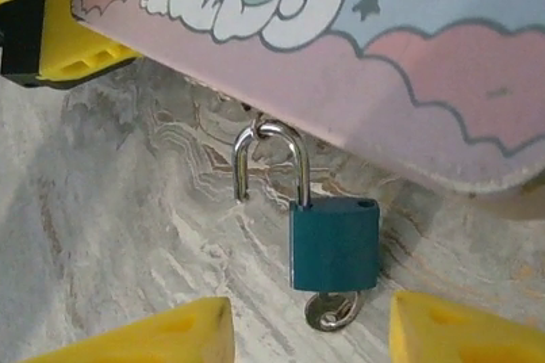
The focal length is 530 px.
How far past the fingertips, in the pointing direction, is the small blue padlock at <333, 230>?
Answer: around 4.3 cm
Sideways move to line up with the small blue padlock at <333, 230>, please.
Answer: 0.6 cm to the right
